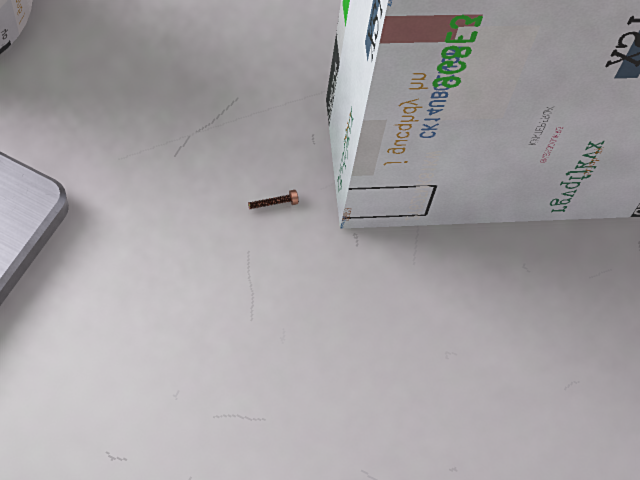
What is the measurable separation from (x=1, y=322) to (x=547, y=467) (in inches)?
7.72

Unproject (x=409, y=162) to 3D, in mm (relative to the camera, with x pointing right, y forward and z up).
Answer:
(30, 385, 26)

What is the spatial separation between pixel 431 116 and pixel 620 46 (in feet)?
0.203

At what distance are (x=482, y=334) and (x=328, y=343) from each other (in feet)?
0.185

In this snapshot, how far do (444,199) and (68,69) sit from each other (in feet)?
0.520

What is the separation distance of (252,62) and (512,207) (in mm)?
121

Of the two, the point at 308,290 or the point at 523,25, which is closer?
the point at 523,25

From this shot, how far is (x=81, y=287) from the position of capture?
1.328 feet

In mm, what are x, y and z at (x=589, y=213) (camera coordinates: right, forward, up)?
(103, 431, 10)

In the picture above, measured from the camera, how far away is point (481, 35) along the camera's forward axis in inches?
12.78

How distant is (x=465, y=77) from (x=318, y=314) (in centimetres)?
11.0

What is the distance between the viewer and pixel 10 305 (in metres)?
0.399

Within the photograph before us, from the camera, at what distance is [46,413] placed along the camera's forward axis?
0.382 meters

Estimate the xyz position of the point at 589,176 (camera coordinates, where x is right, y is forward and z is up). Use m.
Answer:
(0.096, 0.405, 0.023)

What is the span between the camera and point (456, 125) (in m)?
0.367

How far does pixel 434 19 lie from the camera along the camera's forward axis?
1.037ft

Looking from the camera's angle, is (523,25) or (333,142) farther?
(333,142)

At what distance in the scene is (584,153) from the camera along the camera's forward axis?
1.279 ft

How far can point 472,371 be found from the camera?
0.402m

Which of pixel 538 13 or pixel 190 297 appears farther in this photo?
pixel 190 297

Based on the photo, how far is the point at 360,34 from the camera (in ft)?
1.170
